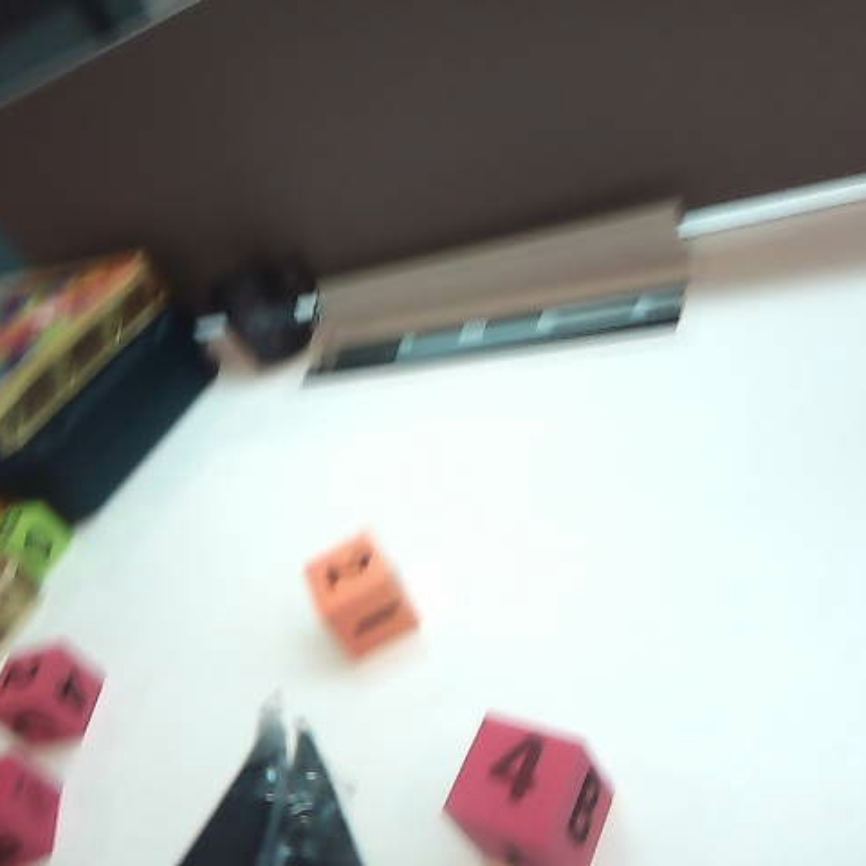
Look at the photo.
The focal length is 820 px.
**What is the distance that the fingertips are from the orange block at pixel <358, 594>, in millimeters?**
around 400 millimeters

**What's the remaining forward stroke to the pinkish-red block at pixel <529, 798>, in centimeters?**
around 15.7 centimeters

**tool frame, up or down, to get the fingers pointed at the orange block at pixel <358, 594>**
down

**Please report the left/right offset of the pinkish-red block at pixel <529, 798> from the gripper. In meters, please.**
right by 0.075 meters

